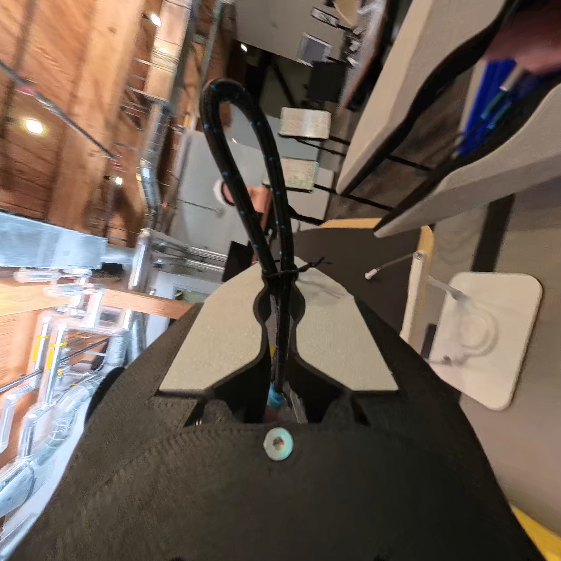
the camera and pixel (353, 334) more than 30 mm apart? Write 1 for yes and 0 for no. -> 1
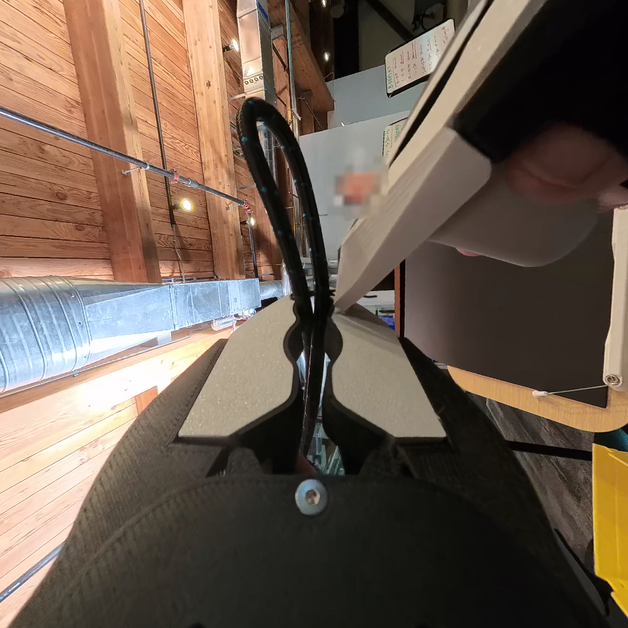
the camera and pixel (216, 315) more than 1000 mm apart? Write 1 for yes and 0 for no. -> 1
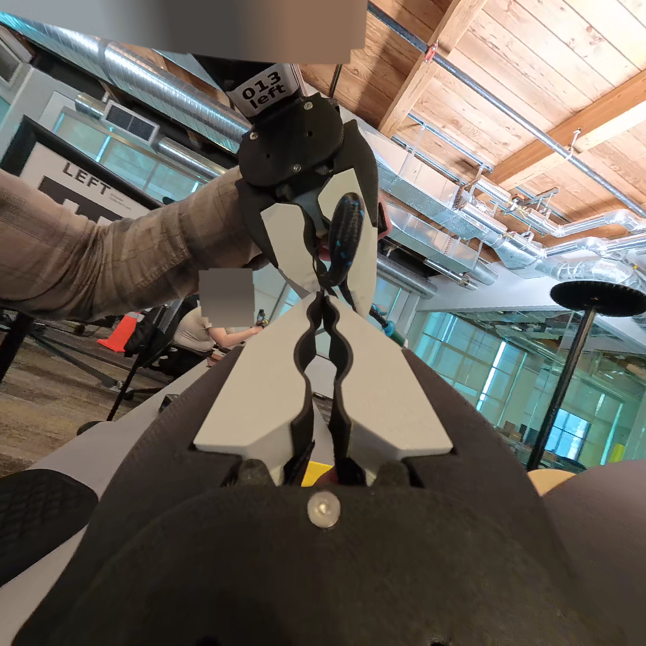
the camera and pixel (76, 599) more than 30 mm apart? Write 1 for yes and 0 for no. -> 1
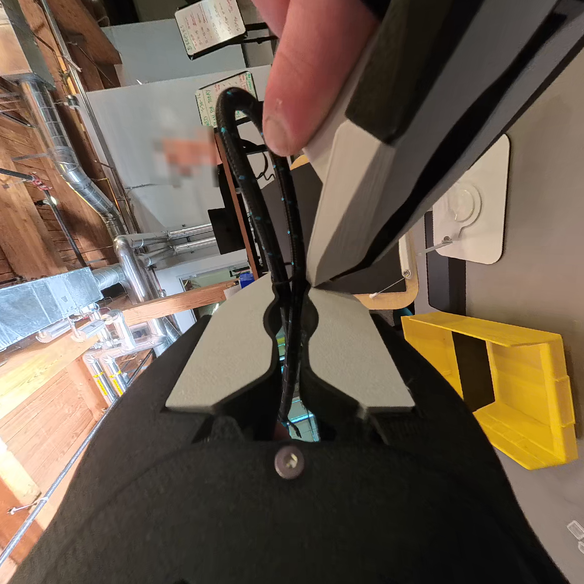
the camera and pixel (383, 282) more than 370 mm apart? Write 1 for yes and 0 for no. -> 1
